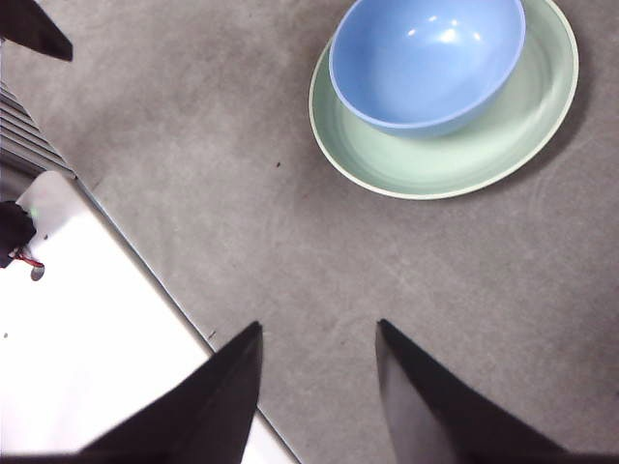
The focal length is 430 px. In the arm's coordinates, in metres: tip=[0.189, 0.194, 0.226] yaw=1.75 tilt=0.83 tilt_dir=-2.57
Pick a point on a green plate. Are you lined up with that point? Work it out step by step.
Green plate: pixel (462, 161)
Where the gripper would land if lowered vertically: (431, 378)
Gap right in the image: about 0.038 m
Gap up in the image: about 0.156 m
Image right, in the arm's axes = (cos(yaw), sin(yaw)) = (cos(1.75), sin(1.75)) = (-0.178, 0.984)
Image up, in the arm's axes = (-sin(yaw), cos(yaw)) = (-0.984, -0.178)
Move = gap right * image right + gap up * image up = 0.038 * (-0.178, 0.984) + 0.156 * (-0.984, -0.178) = (-0.160, 0.010) m
New position = tip + move = (0.189, 0.194) + (-0.160, 0.010) = (0.029, 0.204) m
Distance to move = sqrt((-0.160)^2 + 0.010^2) = 0.160 m
Lined up (within 0.02 m)? 0.160 >= 0.02, so no
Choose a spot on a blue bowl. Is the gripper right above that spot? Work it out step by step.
Blue bowl: pixel (418, 67)
Where the gripper would land if lowered vertically: (431, 378)
Gap right in the image: about 0.014 m (measured in the arm's xy plane; from this camera angle, the point appears left of the landing spot)
Gap up in the image: about 0.244 m
Image right, in the arm's axes = (cos(yaw), sin(yaw)) = (cos(1.75), sin(1.75)) = (-0.178, 0.984)
Image up, in the arm's axes = (-sin(yaw), cos(yaw)) = (-0.984, -0.178)
Move = gap right * image right + gap up * image up = 0.014 * (-0.178, 0.984) + 0.244 * (-0.984, -0.178) = (-0.243, -0.030) m
New position = tip + move = (0.189, 0.194) + (-0.243, -0.030) = (-0.054, 0.164) m
Distance to move = sqrt((-0.243)^2 + (-0.030)^2) = 0.245 m
Lined up (within 0.02 m)? 0.245 >= 0.02, so no
